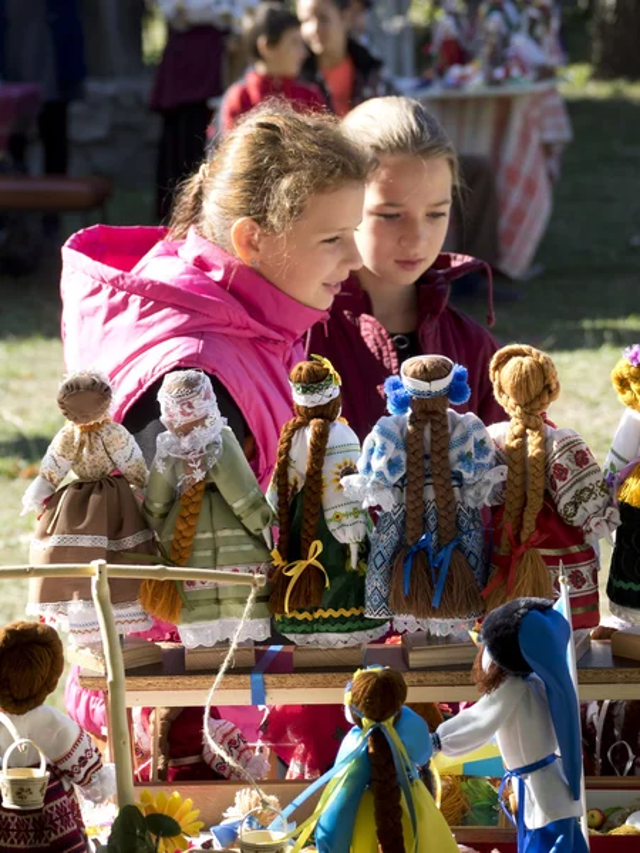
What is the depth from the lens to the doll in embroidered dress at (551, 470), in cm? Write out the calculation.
Opposite edges: (544, 352), (541, 597)
Real size parallel to the image plane: about 19.4 cm
Apparent size = sqrt((544 - 541)^2 + (597 - 352)^2) = 245 px
Focal length: about 3360 px
Distance from the camera = focal length * real size / apparent size = 3360 * 19.4 / 245 = 266.1 cm
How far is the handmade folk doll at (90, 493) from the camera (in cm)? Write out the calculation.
Opposite edges: (79, 372), (93, 643)
Real size parallel to the image plane: about 21.6 cm
Apparent size = sqrt((93 - 79)^2 + (643 - 372)^2) = 271 px
Distance from the camera = focal length * real size / apparent size = 3360 * 21.6 / 271 = 267.8 cm
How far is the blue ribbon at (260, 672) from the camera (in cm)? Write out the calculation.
Opposite edges: (272, 645), (253, 705)
Real size parallel to the image plane: about 5.0 cm
Apparent size = sqrt((272 - 253)^2 + (705 - 645)^2) = 63 px
Distance from the camera = focal length * real size / apparent size = 3360 * 5.0 / 63 = 266.7 cm
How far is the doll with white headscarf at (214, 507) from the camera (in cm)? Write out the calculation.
Opposite edges: (204, 372), (200, 647)
Real size parallel to the image plane: about 21.9 cm
Apparent size = sqrt((204 - 200)^2 + (647 - 372)^2) = 275 px
Distance from the camera = focal length * real size / apparent size = 3360 * 21.9 / 275 = 267.6 cm
